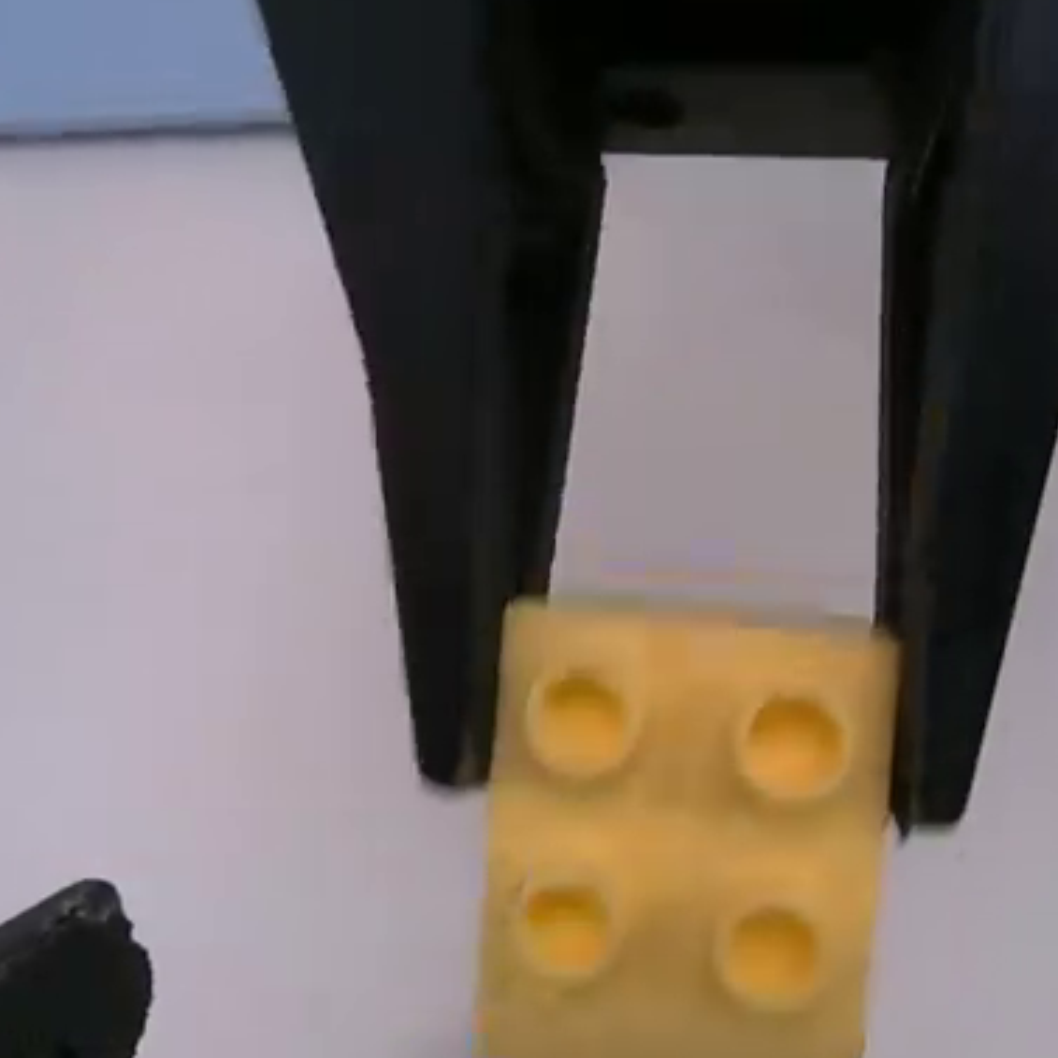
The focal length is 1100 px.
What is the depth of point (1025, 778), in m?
0.33
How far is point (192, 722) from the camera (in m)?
0.34
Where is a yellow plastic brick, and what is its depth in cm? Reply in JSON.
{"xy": [691, 764], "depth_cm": 8.1}
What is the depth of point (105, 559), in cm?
36.2
